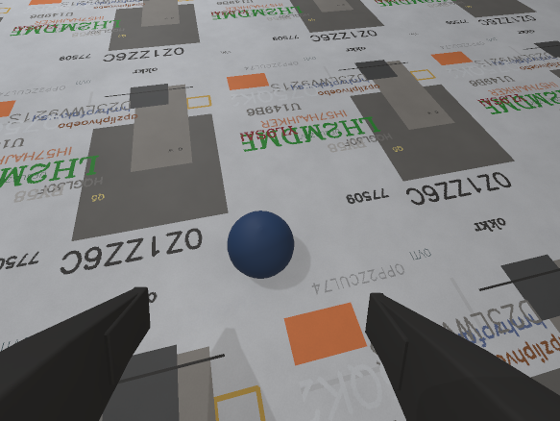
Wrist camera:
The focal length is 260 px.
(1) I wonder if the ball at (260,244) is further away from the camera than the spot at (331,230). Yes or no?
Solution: No
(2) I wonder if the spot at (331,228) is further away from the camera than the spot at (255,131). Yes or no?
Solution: No
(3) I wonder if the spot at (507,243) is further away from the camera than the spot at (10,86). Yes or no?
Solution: No
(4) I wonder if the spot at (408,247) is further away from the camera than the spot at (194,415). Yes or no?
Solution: Yes
